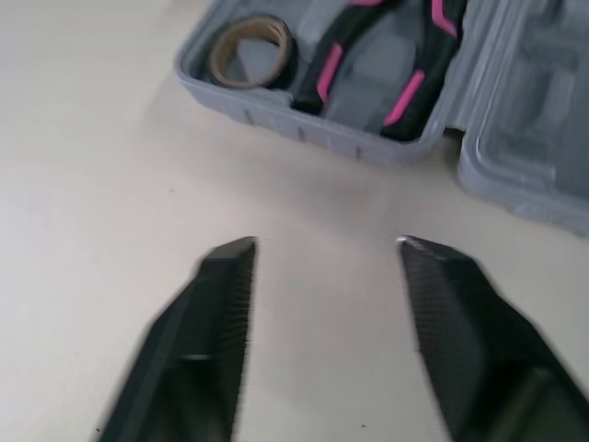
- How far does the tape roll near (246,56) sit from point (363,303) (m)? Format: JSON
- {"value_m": 0.124}
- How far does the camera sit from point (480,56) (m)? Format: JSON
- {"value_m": 0.149}
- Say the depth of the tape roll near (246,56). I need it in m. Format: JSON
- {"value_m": 0.169}
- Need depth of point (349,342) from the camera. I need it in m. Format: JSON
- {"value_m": 0.124}
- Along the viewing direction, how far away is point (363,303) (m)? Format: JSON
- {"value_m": 0.131}
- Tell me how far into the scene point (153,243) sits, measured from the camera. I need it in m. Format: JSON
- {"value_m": 0.149}
